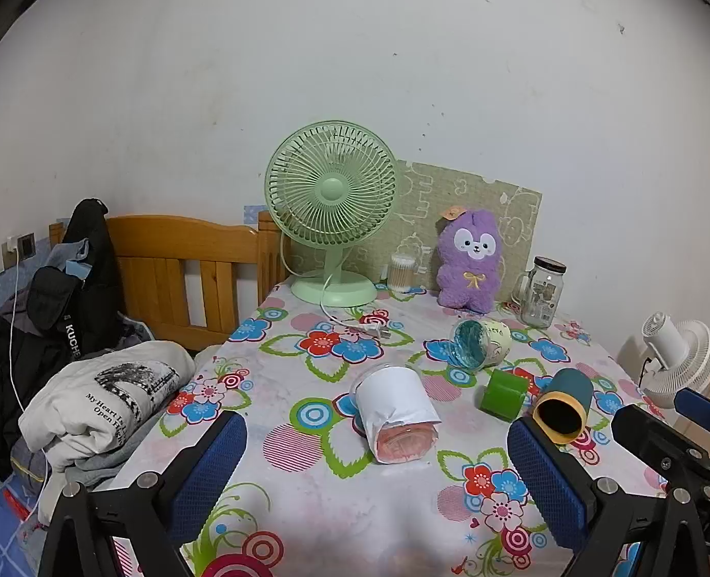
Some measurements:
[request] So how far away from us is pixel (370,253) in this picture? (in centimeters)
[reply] It's 72.9 cm away.
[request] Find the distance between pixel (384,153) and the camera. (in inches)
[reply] Roughly 18.8 in.
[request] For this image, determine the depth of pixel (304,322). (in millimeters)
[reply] It's 509 mm away.
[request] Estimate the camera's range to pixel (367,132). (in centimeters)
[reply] Roughly 46.1 cm.
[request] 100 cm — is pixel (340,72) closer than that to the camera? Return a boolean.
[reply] True
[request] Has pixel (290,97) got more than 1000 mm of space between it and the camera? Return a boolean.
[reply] False
